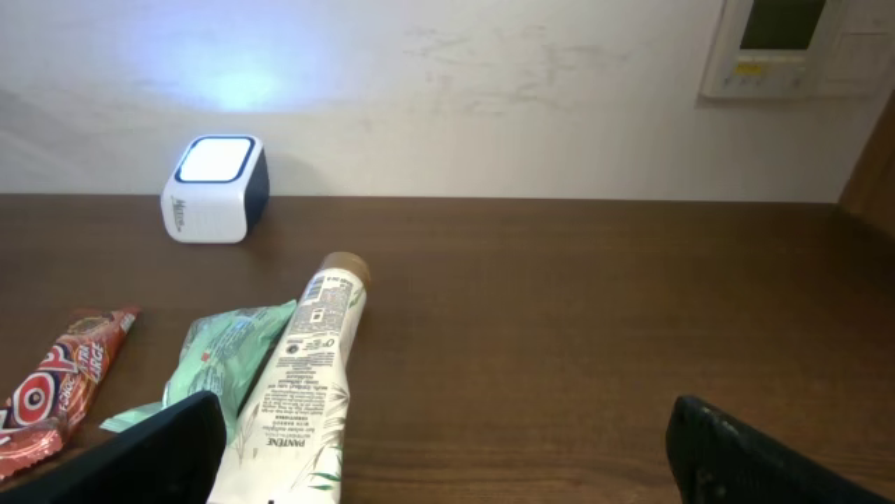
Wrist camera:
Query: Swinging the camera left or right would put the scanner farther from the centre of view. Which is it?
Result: Right
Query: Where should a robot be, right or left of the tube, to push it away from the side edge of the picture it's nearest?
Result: Left
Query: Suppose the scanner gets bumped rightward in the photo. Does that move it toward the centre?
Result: Yes
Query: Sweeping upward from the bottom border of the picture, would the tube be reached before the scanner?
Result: Yes
